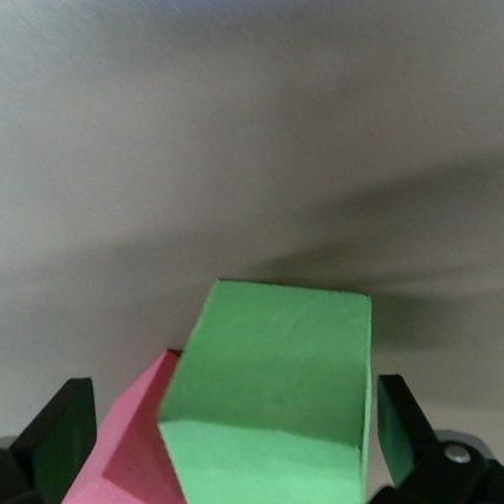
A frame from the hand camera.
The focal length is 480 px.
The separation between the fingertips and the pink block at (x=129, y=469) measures sixty-one millimetres.
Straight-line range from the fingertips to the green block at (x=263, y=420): twenty-nine millimetres.
